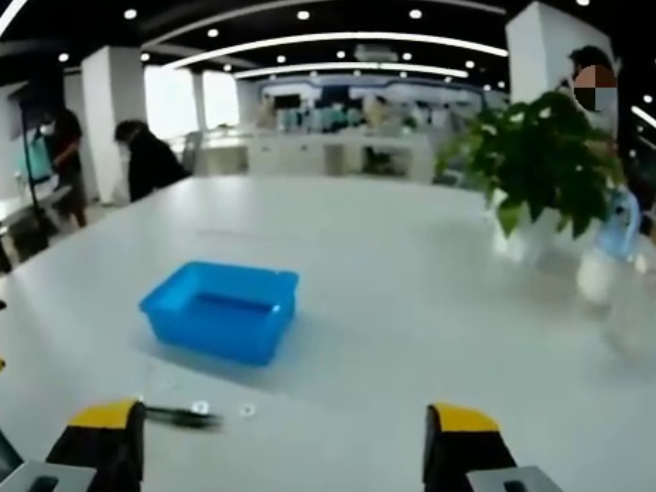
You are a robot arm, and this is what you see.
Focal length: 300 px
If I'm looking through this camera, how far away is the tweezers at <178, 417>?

Depth: 22.4 cm.

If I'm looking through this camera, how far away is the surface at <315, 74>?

Depth: 458.8 cm.

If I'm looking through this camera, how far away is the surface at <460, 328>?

Depth: 35.8 cm.

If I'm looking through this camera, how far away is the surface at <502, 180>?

Depth: 46.8 cm.

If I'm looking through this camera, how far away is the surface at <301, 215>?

Depth: 73.7 cm.

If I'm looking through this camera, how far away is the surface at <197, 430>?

Depth: 21.5 cm.

